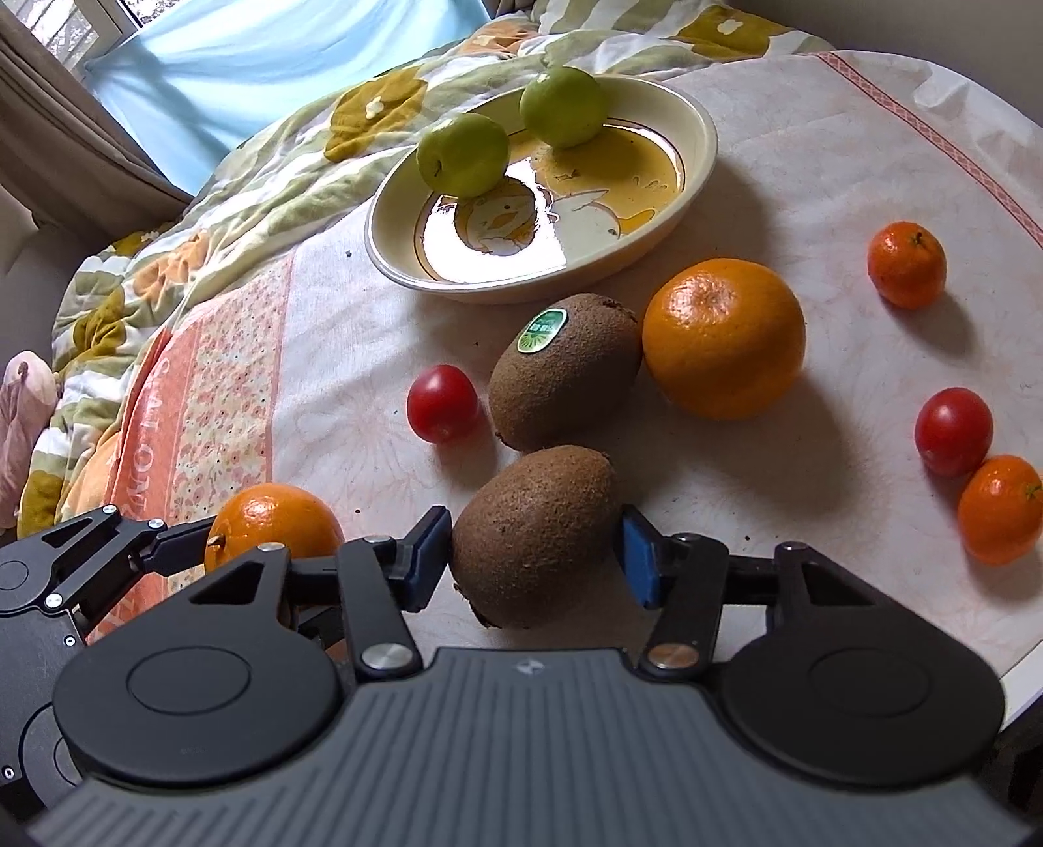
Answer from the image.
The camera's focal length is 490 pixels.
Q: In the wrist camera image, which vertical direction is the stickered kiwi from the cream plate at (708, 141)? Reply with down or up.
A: Down
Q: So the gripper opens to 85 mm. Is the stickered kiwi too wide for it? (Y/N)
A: N
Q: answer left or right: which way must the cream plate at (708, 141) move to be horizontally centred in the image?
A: Left
